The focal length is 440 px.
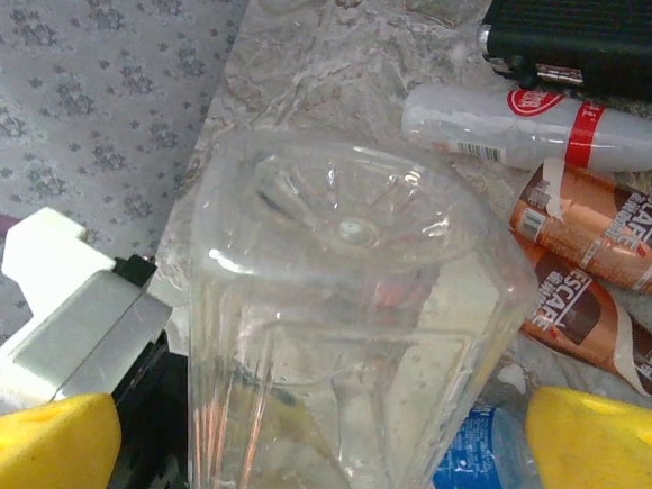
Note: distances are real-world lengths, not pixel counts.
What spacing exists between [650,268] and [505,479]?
154 millimetres

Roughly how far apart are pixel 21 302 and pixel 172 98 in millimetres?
361

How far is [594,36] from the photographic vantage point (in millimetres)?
281

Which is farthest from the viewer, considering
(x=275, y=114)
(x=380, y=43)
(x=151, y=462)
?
(x=275, y=114)

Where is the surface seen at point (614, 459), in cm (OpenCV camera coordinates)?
(4.5, 3.3, 6.8)

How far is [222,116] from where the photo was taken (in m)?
0.625

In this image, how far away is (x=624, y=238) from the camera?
25.8 centimetres

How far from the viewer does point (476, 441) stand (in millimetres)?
284

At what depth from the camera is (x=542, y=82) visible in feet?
1.103

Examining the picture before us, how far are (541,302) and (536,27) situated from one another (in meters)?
0.189

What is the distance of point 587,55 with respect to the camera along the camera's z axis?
0.286 meters

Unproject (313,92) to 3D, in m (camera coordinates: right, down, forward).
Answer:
(-0.015, -0.180, 0.519)

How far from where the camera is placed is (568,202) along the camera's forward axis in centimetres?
27.4

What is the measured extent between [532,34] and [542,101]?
4.7 cm

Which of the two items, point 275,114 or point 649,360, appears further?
point 275,114

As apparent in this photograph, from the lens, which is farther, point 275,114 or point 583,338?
point 275,114

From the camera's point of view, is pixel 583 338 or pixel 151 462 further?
pixel 583 338

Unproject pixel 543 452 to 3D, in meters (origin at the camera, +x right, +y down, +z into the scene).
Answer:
(0.044, 0.042, 0.089)

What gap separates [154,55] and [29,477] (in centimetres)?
65.4

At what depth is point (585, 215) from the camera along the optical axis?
0.269 meters

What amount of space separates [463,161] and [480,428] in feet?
0.721

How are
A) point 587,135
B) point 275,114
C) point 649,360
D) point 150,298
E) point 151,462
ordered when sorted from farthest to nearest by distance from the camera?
point 275,114, point 587,135, point 649,360, point 151,462, point 150,298

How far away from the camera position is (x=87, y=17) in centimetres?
53.8
